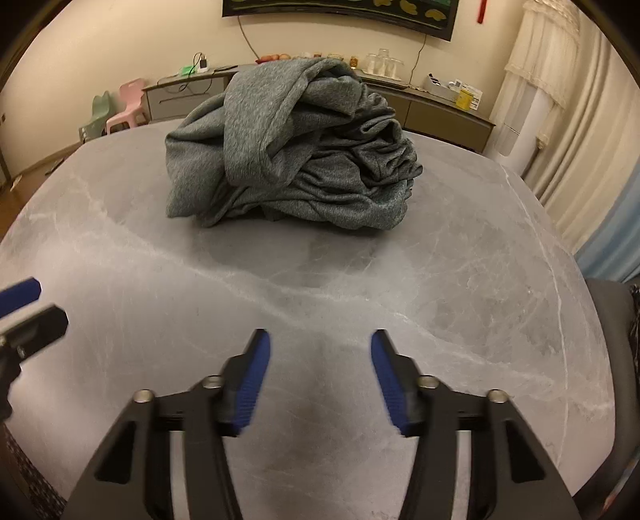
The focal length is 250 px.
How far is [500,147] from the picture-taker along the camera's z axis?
114.5 cm

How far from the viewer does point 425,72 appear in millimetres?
1074

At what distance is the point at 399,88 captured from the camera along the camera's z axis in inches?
41.23

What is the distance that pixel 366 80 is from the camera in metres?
1.037

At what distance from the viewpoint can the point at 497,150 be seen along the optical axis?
3.864 ft

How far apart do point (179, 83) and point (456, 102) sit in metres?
1.720

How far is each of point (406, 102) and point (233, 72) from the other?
100.1 centimetres

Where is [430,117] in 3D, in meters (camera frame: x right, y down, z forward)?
(0.675, -0.898, 1.144)

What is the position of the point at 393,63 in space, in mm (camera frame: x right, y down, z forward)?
(463, -1249, 1051)

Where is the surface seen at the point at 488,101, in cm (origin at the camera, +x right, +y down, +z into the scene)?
(117.5, -115.0, 106.7)

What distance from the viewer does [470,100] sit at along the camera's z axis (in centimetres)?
103.5

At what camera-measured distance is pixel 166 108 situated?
1130mm

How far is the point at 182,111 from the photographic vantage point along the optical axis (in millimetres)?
1170

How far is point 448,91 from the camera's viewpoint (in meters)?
1.072
